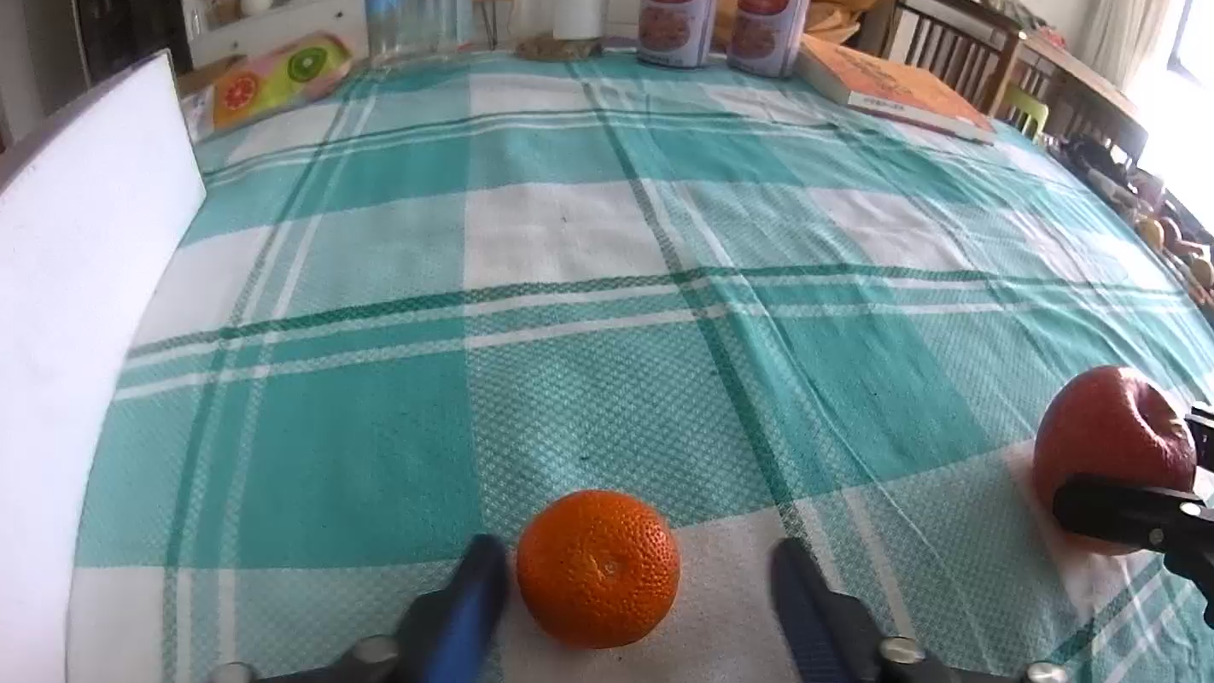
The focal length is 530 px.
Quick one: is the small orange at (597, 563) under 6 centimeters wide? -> yes
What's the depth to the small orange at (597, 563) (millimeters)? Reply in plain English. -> In camera coordinates, the small orange at (597, 563) has a depth of 100 millimeters.
